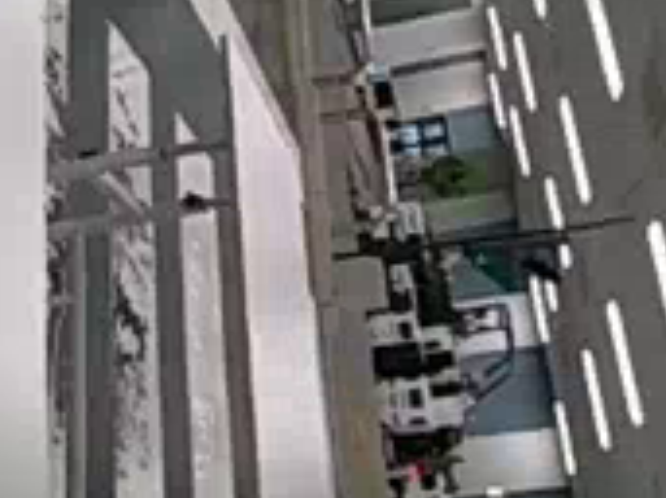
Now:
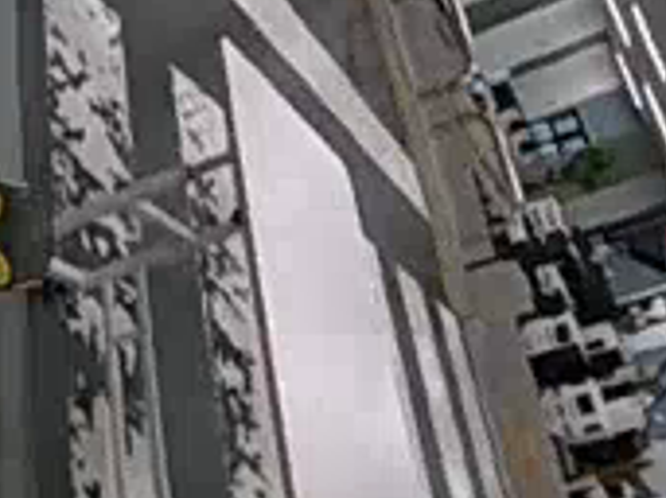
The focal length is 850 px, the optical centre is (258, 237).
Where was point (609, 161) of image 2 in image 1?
[465, 172]
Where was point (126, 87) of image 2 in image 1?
[67, 38]
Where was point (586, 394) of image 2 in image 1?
[417, 389]
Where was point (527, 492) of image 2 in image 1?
[354, 474]
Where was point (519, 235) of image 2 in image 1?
[381, 232]
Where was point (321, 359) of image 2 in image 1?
[278, 357]
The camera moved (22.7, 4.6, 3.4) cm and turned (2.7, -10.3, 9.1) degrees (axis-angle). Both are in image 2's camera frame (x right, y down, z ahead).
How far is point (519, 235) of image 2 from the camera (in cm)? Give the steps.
Match in image 1: (381, 232)
Lens distortion: small
With the camera's turn undone = (381, 232) rotated by (-2.7, 10.3, -9.1) degrees = (543, 240)
Shift in x = 543 - 519 = 24 px
Pixels from centre = 543 - 258 = 285 px
Depth = (focal length · move right - pixels from centre · move ahead) / shift = (850 · 22.7 - 285 · 3.4) / 24 = (19295 - 969) / 24 = 18326 / 24 = 763.6 cm
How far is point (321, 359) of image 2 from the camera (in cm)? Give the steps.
Match in image 1: (278, 357)
Lens distortion: small
With the camera's turn undone = (278, 357) rotated by (-2.7, 10.3, -9.1) degrees = (456, 384)
Shift in x = 456 - 321 = 135 px
Pixels from centre = 456 - 258 = 198 px
Depth = (focal length · move right - pixels from centre · move ahead) / shift = (850 · 22.7 - 198 · 3.4) / 135 = (19295 - 673.2) / 135 = 18621.8 / 135 = 137.9 cm
